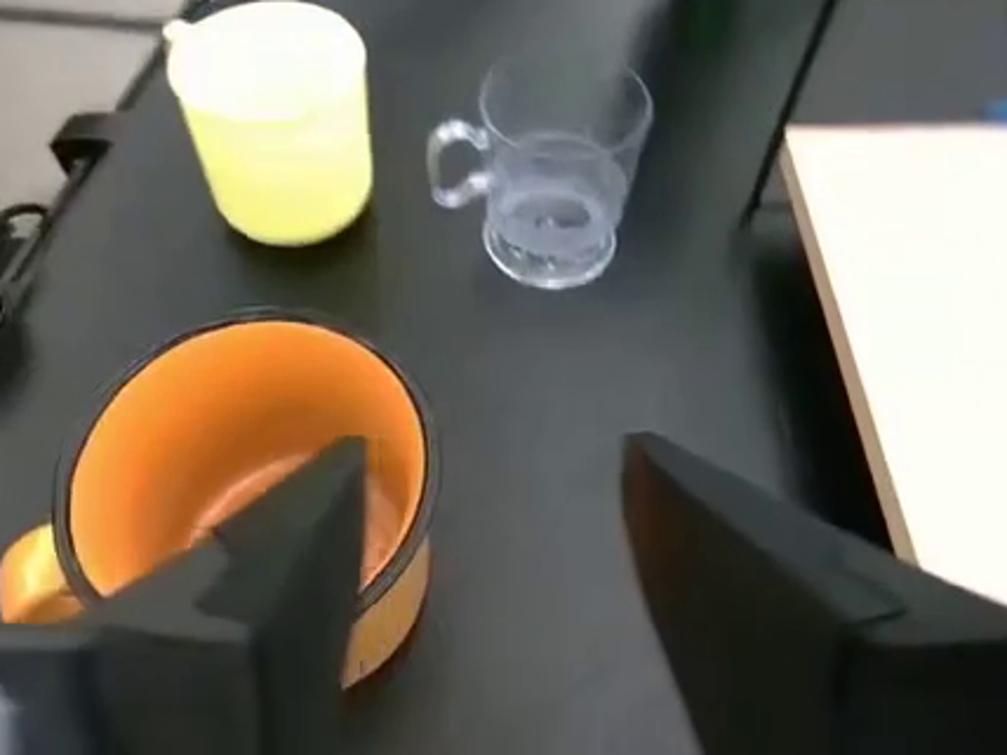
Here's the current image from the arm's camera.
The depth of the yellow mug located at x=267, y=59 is 34 centimeters.
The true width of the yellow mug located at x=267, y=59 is 8 centimeters.
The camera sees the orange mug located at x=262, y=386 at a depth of 27 centimeters.
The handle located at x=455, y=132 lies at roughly 32 centimeters from the camera.
